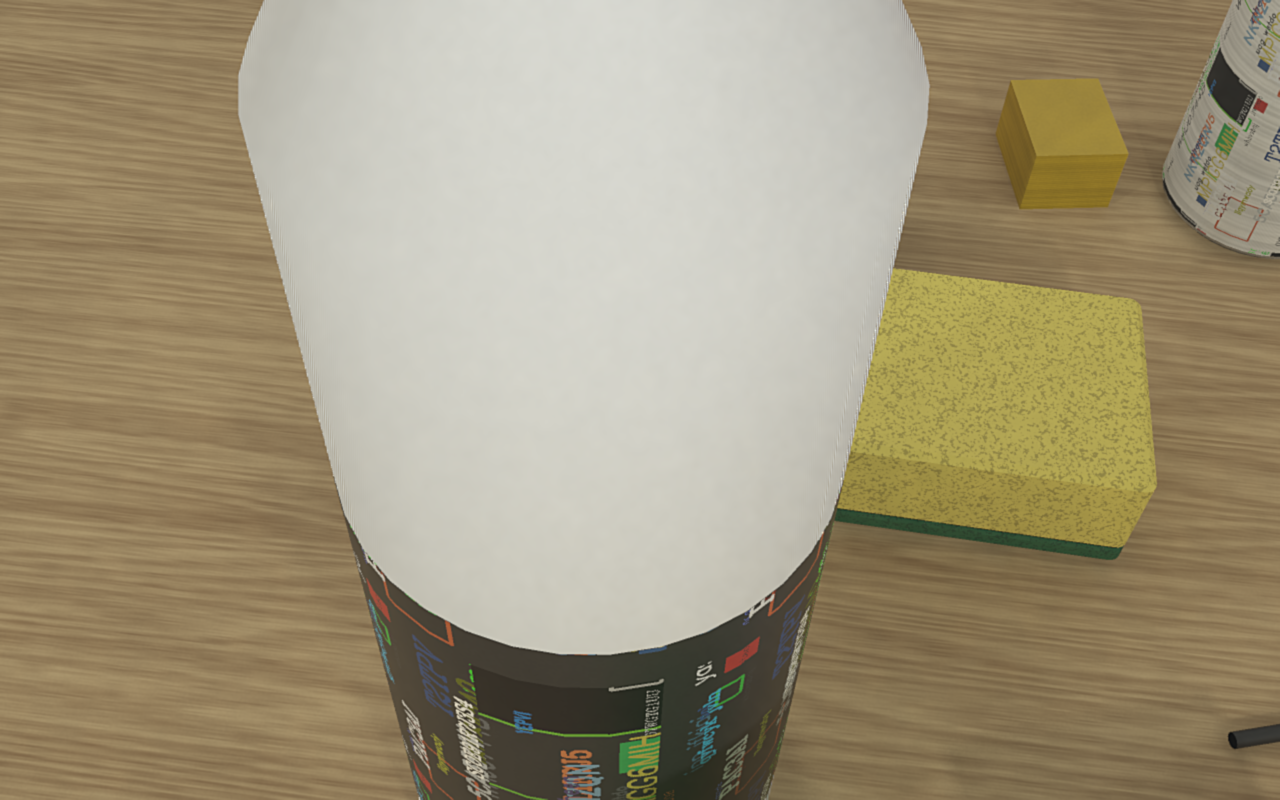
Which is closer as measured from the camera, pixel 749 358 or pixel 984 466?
pixel 749 358

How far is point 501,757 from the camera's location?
0.249 m

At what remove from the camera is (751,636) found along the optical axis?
0.227 m

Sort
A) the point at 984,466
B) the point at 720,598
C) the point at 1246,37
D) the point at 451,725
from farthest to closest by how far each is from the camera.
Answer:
the point at 1246,37 > the point at 984,466 > the point at 451,725 > the point at 720,598

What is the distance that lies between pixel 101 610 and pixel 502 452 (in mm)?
261

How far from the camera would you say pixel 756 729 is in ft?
0.866

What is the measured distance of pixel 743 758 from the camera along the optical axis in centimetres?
27.0

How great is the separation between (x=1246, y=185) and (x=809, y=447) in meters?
0.333

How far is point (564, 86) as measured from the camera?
0.465ft

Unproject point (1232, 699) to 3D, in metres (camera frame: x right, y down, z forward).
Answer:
(0.162, 0.082, 0.381)

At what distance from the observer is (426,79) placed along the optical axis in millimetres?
145

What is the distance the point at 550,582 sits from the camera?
19.6 cm

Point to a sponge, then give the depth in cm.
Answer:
(1004,417), 39.2 cm

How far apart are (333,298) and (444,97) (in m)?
0.033

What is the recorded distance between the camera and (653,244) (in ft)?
0.490

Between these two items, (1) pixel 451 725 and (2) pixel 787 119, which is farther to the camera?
(1) pixel 451 725

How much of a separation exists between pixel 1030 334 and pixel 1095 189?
0.357ft

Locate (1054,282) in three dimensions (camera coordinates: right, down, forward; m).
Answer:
(0.142, -0.040, 0.477)
